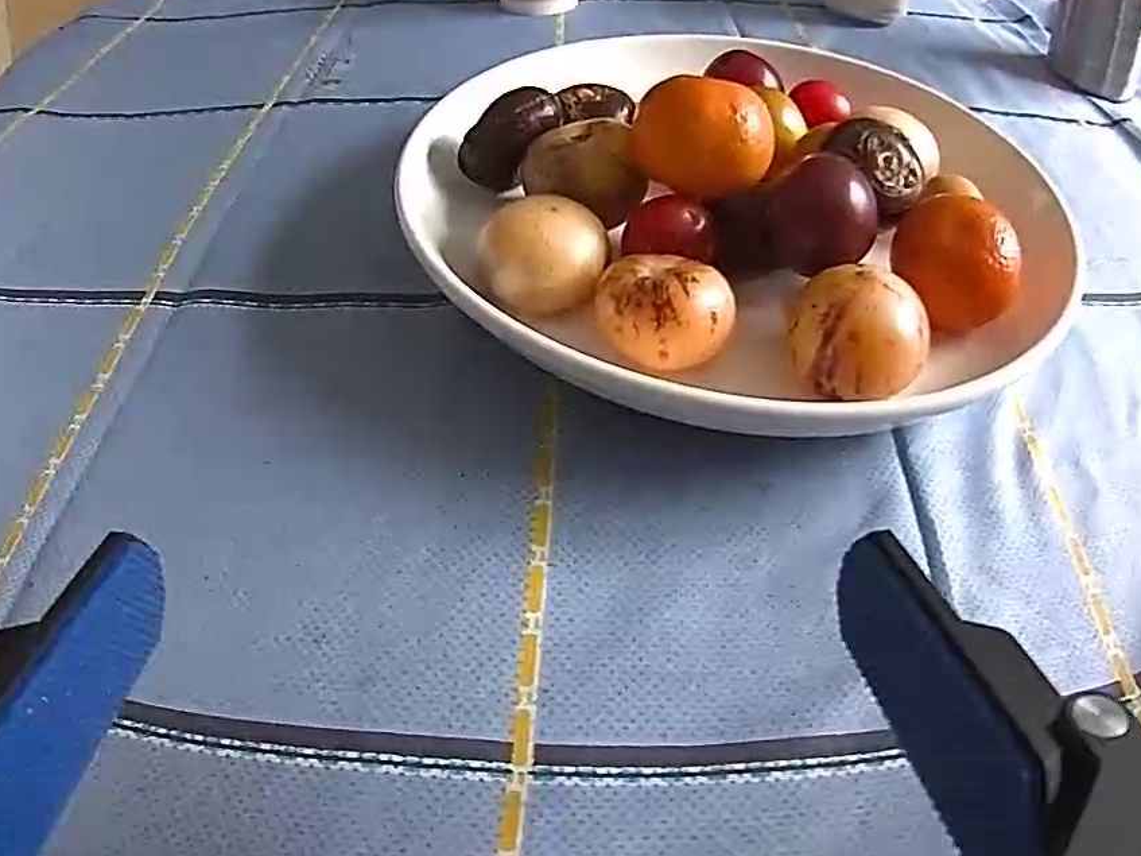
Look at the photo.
- Does the speckled orange fruit at pixel (701, 138) have a width below 2 cm?
- no
- Across the image, toward the dark brown round fruit at pixel (821, 210), which way does the white plate at pixel (431, 198) need to go? Left or right?
- right
- What camera-frame translation would place the speckled orange fruit at pixel (701, 138) exactly where the white plate at pixel (431, 198) is (left/right, up/down, forward/back)? Roughly is fine.
- left: 9 cm; down: 1 cm; forward: 4 cm
